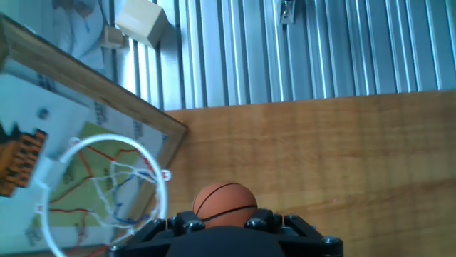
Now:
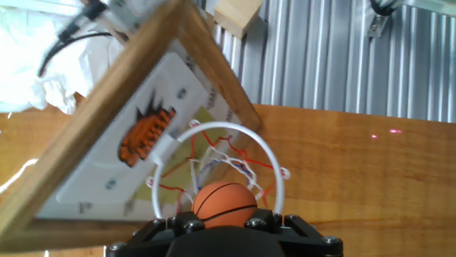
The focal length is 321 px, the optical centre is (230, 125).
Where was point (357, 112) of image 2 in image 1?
[282, 100]
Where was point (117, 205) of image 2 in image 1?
[16, 237]
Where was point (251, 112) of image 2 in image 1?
[164, 119]
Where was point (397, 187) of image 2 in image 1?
[334, 168]
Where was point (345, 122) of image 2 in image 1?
[272, 112]
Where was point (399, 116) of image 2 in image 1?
[325, 97]
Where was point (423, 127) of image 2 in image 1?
[351, 103]
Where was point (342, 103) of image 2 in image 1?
[267, 94]
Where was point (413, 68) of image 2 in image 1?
[332, 47]
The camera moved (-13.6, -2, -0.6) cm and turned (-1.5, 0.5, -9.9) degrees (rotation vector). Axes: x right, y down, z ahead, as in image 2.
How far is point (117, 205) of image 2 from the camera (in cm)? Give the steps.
Same point in image 1: (16, 237)
Lens distortion: small
Without the rotation = (16, 237) rotated by (1.5, -0.5, 9.9) degrees = (-2, 190)
Parallax in x = -2 - 117 = -119 px
Pixels from centre = -2 - 230 = -232 px
Depth = (focal length · move right - pixels from centre · move ahead) / parallax = (321 · (-13.6) - (-232) · (-0.6)) / (-119) = (-4365.6 - 139.2) / (-119) = -4504.8 / (-119) = 37.9 cm
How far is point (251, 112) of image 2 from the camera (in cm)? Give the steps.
Same point in image 1: (164, 119)
Lens distortion: small
Without the rotation = (164, 119) rotated by (1.5, -0.5, 9.9) degrees = (164, 99)
Parallax in x = 164 - 251 = -87 px
Pixels from centre = 164 - 230 = -66 px
Depth = (focal length · move right - pixels from centre · move ahead) / parallax = (321 · (-13.6) - (-66) · (-0.6)) / (-87) = (-4365.6 - 39.6) / (-87) = -4405.2 / (-87) = 50.6 cm
